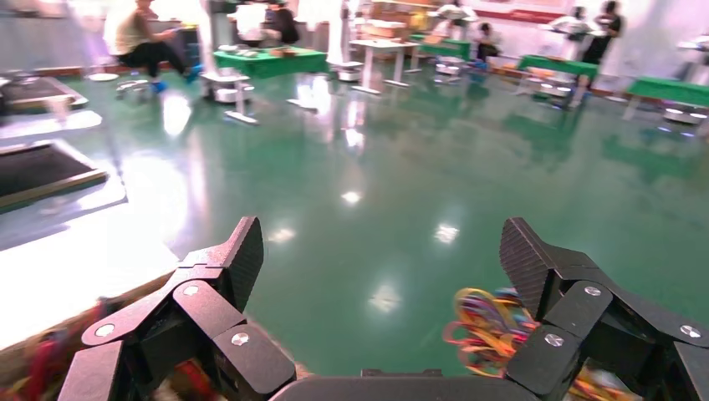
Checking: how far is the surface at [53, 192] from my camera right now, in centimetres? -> I'd say 160.7 cm.
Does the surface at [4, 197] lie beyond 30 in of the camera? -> yep
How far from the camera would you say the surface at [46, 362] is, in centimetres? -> About 35.2 cm.
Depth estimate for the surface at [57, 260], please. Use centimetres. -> Looks like 87.2 cm.
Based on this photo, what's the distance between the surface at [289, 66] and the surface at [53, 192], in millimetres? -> Roughly 2380 mm in a straight line.
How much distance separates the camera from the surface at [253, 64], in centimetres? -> The depth is 323.6 cm.
